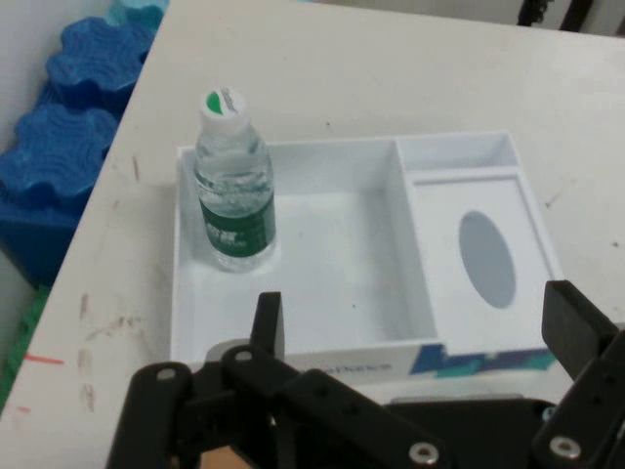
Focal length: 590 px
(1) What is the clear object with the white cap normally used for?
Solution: Holding drinking water
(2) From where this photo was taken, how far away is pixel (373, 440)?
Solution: It's about 9.9 cm away.
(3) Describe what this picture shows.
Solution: A clear plastic bottle with a green label stands in a white open tray on a pale table, with black gripper fingers in the foreground and blue objects off to the left.
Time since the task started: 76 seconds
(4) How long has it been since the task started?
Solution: It has been 76 seconds since the task started.
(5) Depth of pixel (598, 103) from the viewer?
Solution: The camera is 67.5 cm from pixel (598, 103).
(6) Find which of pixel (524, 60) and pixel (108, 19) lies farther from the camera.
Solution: Pixel (108, 19) is farther.
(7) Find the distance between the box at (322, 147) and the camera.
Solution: It's 52.3 cm away.
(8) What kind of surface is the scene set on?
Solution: A scuffed, off-white tabletop
